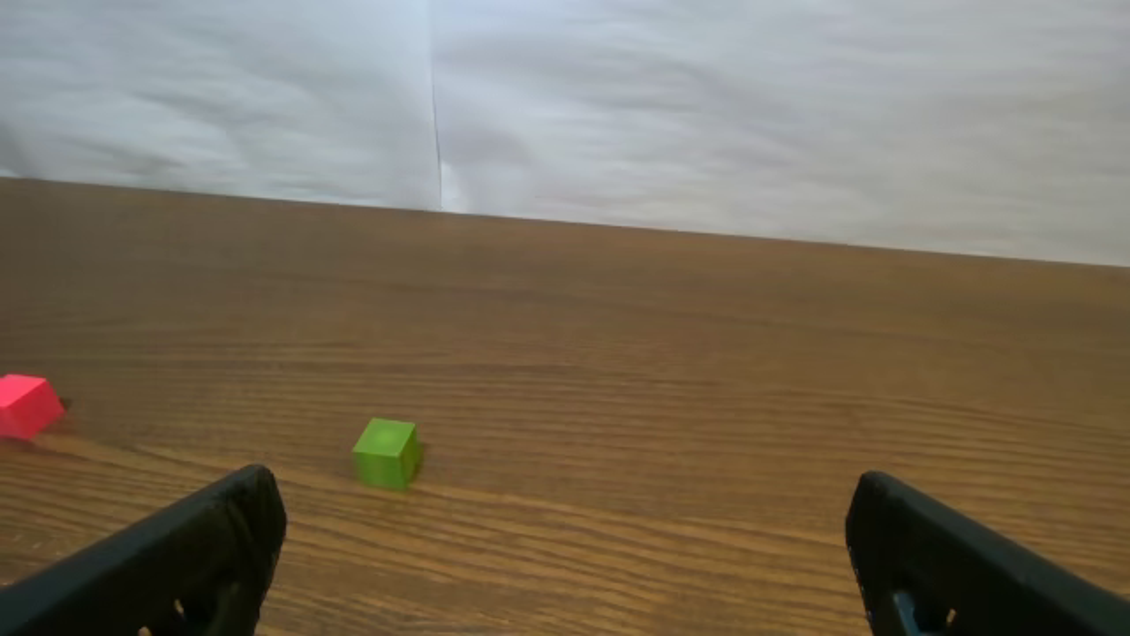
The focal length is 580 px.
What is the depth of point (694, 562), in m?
0.282
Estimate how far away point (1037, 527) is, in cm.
30.5
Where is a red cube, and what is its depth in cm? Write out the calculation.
Pixel: (29, 400)
Opposite edges: (31, 377), (31, 435)
Size in the image = 435 - 377 = 58 px
True size ≈ 3.5 cm
Depth = focal length × true size / size in the image = 580 × 3.5 / 58 = 35.0 cm
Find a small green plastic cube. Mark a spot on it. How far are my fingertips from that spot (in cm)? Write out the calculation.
Where the fingertips would meet: pixel (564, 502), depth ≈ 9.9 cm
Small green plastic cube: pixel (385, 451), depth ≈ 30.4 cm
Ahead = object depth - fingertip depth = 30.4 - 9.9 = 20.5 cm
Right of the fingertips ≈ -9.3 cm
Down from the fingertips ≈ 3.6 cm
Distance = √(ahead² + right² + down²) = √(20.5² + (-9.3)² + 3.6²) = 22.8 cm
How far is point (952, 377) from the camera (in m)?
0.414
